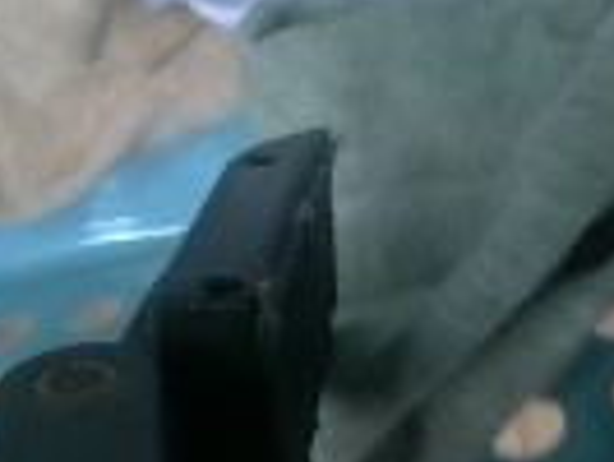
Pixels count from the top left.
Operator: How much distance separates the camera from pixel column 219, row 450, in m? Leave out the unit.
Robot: 0.077
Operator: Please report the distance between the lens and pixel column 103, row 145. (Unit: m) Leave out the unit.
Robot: 0.156
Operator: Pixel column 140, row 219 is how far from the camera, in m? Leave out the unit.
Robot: 0.174
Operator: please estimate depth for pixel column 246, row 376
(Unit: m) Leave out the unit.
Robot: 0.074
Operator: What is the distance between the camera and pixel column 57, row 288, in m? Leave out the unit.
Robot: 0.174
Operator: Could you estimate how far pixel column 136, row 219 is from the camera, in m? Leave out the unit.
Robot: 0.174
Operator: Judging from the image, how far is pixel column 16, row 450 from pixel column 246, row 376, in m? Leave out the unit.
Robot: 0.016
